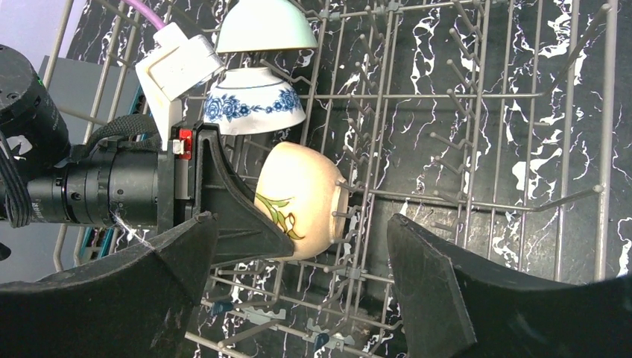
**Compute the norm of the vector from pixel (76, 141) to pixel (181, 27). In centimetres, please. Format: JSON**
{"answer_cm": 26.4}

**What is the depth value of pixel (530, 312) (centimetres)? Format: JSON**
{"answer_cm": 5.2}

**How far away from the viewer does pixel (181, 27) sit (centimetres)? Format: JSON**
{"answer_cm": 56.1}

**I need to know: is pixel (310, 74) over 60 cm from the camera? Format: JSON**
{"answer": false}

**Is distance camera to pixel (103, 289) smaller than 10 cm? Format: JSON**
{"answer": true}

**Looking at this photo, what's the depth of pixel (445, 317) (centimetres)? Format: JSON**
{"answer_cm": 8.5}

